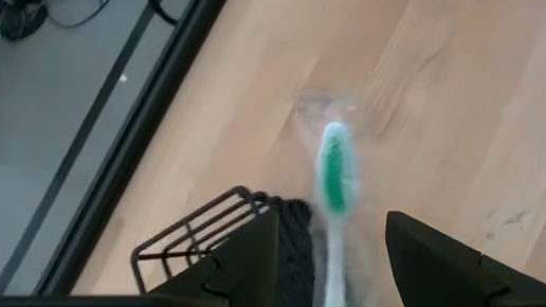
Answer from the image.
Is the green-headed toothbrush at (333, 223) leftward or rightward of the gripper? Answer: right
How much more forward travel do the fingers need to be level with the green-headed toothbrush at (333, 223) in mm? A rough figure will do. Just the number. Answer: 116
To aim the TCP right at the green-headed toothbrush at (333, 223), is that up or down in the image? Answer: down
